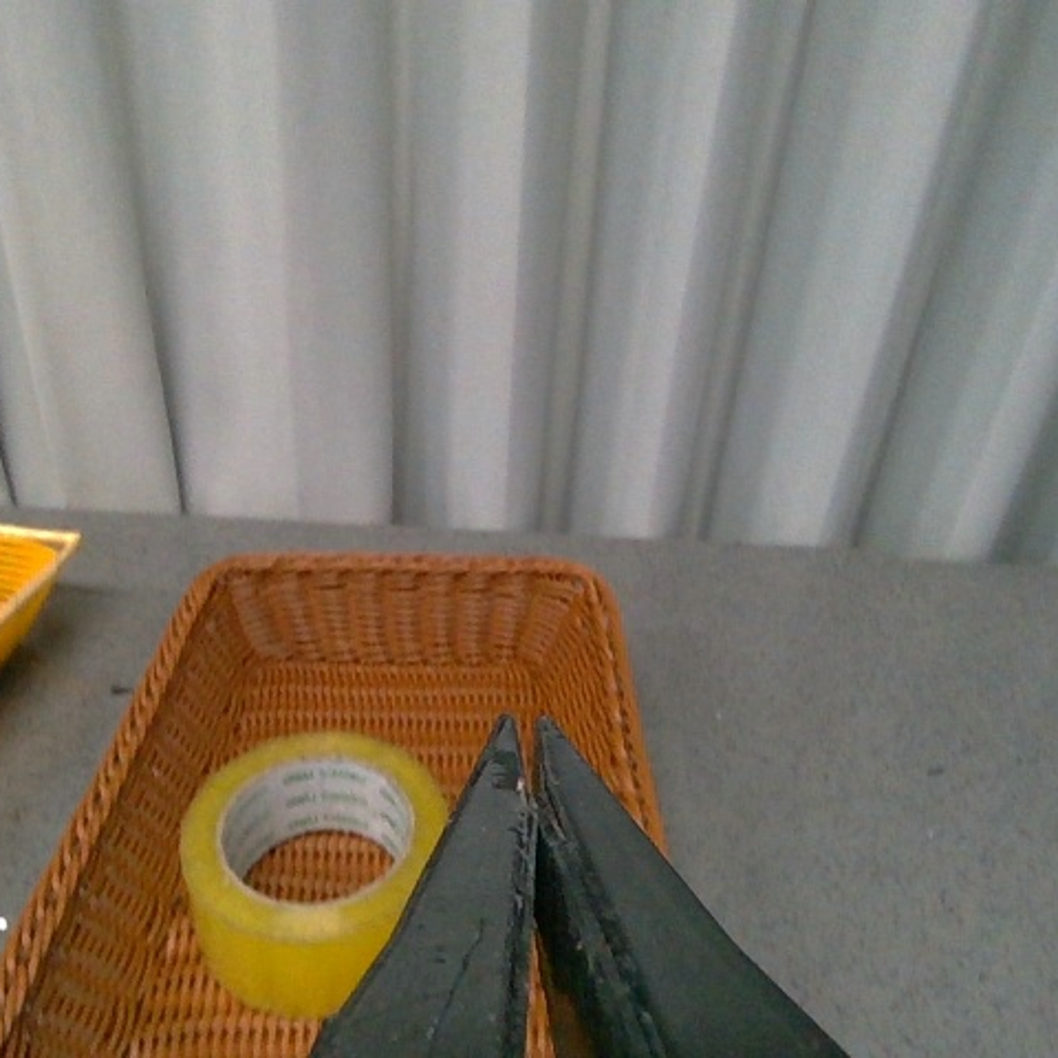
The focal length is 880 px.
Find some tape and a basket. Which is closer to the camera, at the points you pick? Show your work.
Tape: at (292, 959), depth ≈ 31.9 cm
Basket: at (395, 649), depth ≈ 53.0 cm
Comparison: 31.9 < 53.0
Closer to the camera: tape
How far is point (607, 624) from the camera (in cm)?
47.4
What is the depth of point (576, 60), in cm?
55.4
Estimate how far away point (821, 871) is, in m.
0.42
